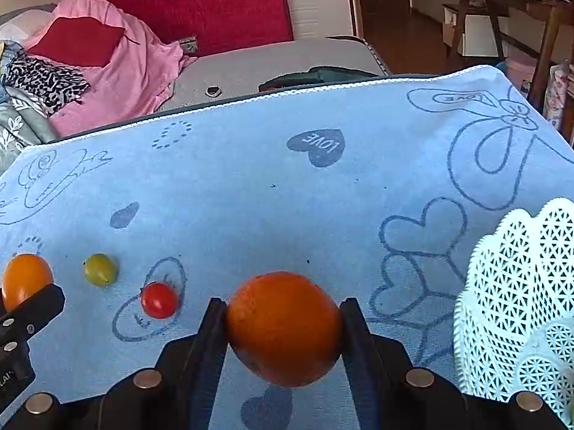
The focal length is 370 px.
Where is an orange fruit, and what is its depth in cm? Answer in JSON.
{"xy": [283, 323], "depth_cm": 10.3}
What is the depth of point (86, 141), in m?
0.52
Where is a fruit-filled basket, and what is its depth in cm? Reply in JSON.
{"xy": [547, 279], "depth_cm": 19.3}
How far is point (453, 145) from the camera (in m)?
0.34
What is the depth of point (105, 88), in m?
1.31
